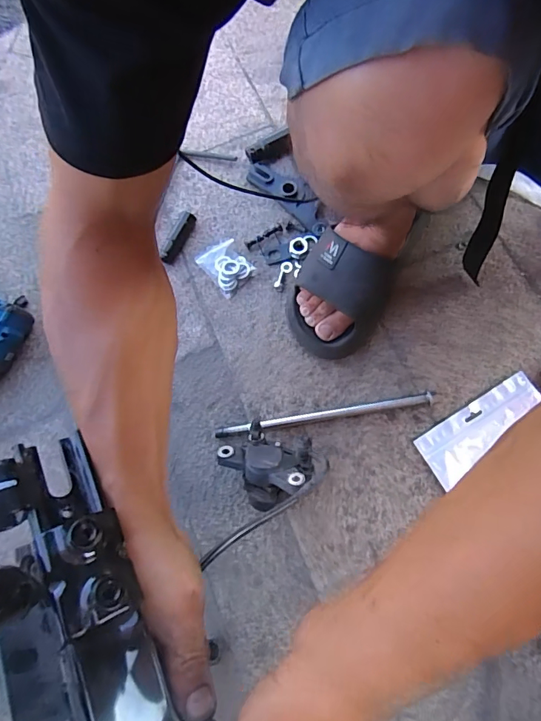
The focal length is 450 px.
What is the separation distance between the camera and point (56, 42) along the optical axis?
215 mm

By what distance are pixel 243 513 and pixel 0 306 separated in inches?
15.12

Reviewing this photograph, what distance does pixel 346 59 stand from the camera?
175 mm

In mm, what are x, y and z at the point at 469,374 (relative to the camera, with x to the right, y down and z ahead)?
(245, 16, 539)

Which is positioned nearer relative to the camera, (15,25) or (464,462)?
(464,462)

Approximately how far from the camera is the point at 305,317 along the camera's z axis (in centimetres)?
55.4

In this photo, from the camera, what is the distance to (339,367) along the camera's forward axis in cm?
55.9

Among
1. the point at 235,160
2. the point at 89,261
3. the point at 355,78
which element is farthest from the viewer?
the point at 235,160

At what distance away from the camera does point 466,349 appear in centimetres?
54.7

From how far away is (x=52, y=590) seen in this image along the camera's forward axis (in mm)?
261

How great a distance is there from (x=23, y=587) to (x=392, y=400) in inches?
15.53

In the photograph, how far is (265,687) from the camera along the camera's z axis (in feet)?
0.744

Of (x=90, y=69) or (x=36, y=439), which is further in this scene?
(x=36, y=439)

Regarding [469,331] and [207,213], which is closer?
[469,331]

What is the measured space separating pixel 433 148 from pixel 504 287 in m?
0.431

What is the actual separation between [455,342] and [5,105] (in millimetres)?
787

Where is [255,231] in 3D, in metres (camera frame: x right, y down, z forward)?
(-0.020, -0.183, 0.615)

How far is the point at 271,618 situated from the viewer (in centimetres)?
50.8

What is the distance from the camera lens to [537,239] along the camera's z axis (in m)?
0.566

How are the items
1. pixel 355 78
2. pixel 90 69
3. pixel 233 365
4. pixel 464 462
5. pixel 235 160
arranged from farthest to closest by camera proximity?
1. pixel 235 160
2. pixel 233 365
3. pixel 464 462
4. pixel 90 69
5. pixel 355 78

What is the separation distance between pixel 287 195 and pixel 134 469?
438 millimetres

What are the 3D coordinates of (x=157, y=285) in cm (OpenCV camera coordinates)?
(-8.2, -5.7, 33.3)

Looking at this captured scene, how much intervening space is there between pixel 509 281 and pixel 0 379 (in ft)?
2.202
